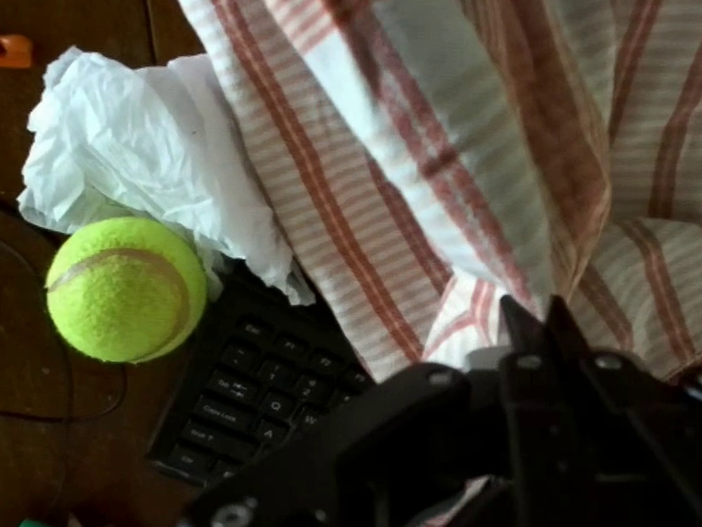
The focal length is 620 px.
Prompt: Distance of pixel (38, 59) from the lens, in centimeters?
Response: 28.3 cm

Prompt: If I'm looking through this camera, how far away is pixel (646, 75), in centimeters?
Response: 21.0 cm

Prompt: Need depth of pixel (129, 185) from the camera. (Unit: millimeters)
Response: 270 mm

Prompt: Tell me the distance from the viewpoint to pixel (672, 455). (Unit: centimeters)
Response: 8.7 cm

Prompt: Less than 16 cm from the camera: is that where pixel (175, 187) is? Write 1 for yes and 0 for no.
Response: 0

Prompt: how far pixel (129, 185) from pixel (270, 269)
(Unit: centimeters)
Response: 6.7 cm

